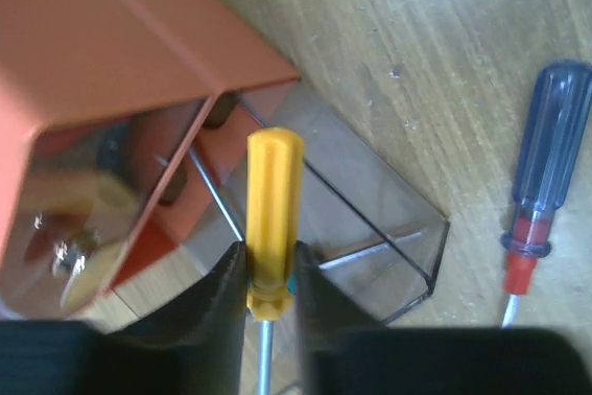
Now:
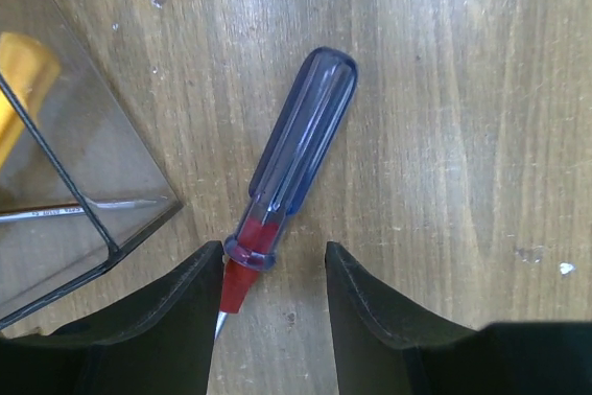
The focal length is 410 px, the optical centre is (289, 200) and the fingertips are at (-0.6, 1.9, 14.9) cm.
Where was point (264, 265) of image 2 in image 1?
[543, 252]
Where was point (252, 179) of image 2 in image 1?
[512, 185]
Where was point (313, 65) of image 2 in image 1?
[547, 82]
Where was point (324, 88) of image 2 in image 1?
[563, 97]
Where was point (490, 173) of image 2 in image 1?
out of view
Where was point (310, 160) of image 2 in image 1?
[565, 159]
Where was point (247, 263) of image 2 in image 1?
[527, 254]
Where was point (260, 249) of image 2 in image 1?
[536, 241]
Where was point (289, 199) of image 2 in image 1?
[553, 195]
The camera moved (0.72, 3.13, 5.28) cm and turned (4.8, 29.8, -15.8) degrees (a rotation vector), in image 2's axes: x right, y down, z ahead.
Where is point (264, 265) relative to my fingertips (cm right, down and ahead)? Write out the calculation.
In image 1: (543, 252)
Lens distortion: small
Without the rotation = (543, 252) rotated by (-4.8, -29.8, 15.8) degrees = (283, 309)
Disparity in y = 309 - 265 = 44 px
Pixels from centre = 309 - 200 = 109 px
Depth = (focal length * move down - pixels from centre * move ahead) / disparity = (410 * 3.13 - 109 * 5.28) / 44 = (1283.3 - 575.52) / 44 = 707.78 / 44 = 16.1 cm
Right of the camera = (x - centre x) * depth / focal length = (264 - 289) * 16.1 / 410 = -1.0 cm
Down from the camera = (y - centre y) * depth / focal length = (265 - 200) * 16.1 / 410 = 2.6 cm
From the fingertips = (right, down, depth) - fingertips = (-1.0, 2.6, 16.1) - (-0.6, 1.9, 14.9) = (-0.4, 0.7, 1.2) cm
Between the fingers? maybe
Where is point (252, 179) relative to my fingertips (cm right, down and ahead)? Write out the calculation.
In image 1: (512, 185)
Lens distortion: small
Without the rotation = (512, 185) rotated by (-4.8, -29.8, 15.8) degrees = (274, 246)
Disparity in y = 246 - 179 = 67 px
Pixels from centre = 246 - 200 = 46 px
Depth = (focal length * move down - pixels from centre * move ahead) / disparity = (410 * 3.13 - 46 * 5.28) / 67 = (1283.3 - 242.88) / 67 = 1040.42 / 67 = 15.5 cm
Right of the camera = (x - centre x) * depth / focal length = (252 - 289) * 15.5 / 410 = -1.4 cm
Down from the camera = (y - centre y) * depth / focal length = (179 - 200) * 15.5 / 410 = -0.8 cm
From the fingertips = (right, down, depth) - fingertips = (-1.4, -0.8, 15.5) - (-0.6, 1.9, 14.9) = (-0.8, -2.7, 0.6) cm
Between the fingers? no
